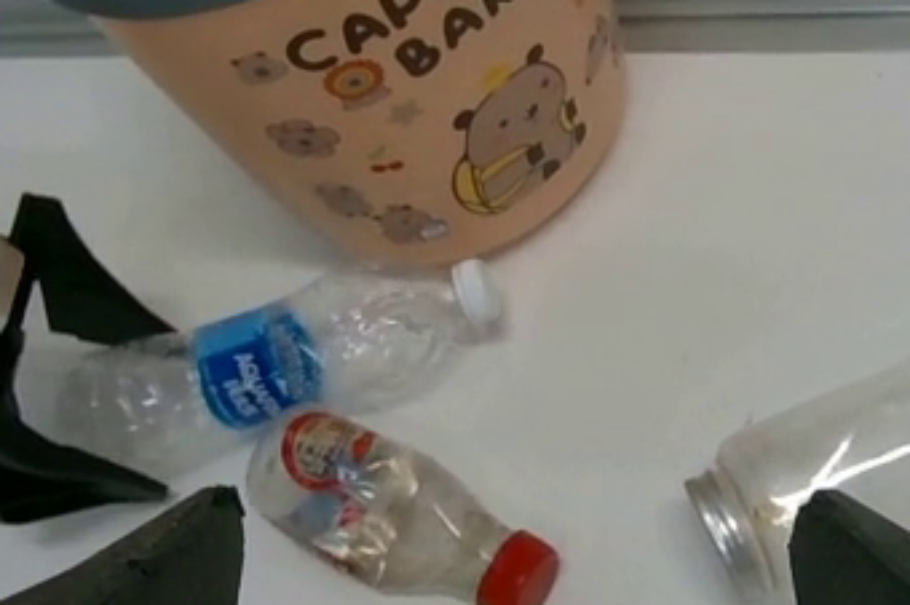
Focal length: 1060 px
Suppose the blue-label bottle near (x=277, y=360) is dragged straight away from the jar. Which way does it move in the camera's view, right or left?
left
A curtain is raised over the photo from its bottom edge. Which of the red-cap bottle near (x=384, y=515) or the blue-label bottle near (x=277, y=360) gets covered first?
the red-cap bottle
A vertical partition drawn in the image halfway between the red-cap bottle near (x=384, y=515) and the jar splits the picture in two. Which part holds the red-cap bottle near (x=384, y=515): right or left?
left
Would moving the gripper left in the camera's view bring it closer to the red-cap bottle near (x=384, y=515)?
yes
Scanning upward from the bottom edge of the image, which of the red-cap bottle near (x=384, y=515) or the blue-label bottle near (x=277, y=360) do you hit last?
the blue-label bottle
